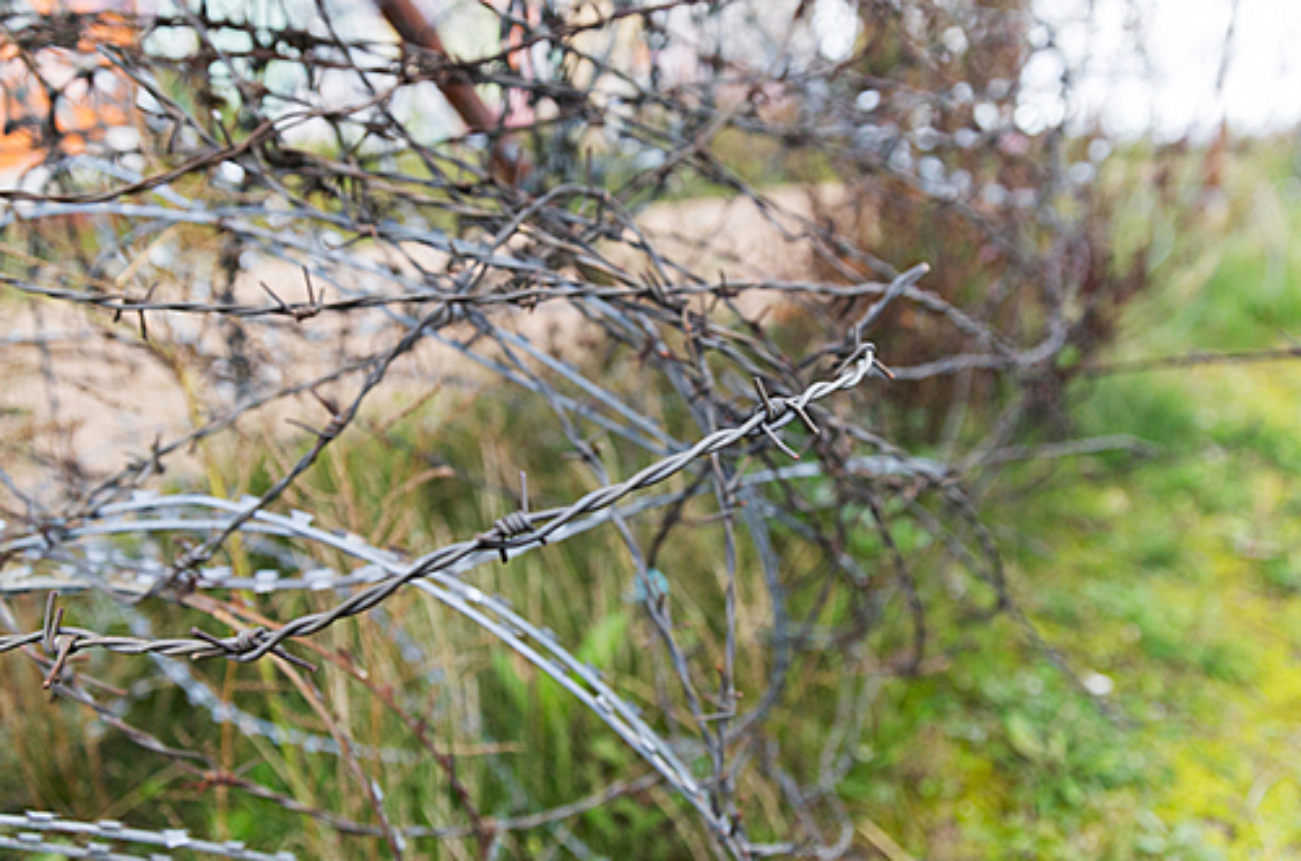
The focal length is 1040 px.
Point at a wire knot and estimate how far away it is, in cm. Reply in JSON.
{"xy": [243, 646], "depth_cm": 28.8}
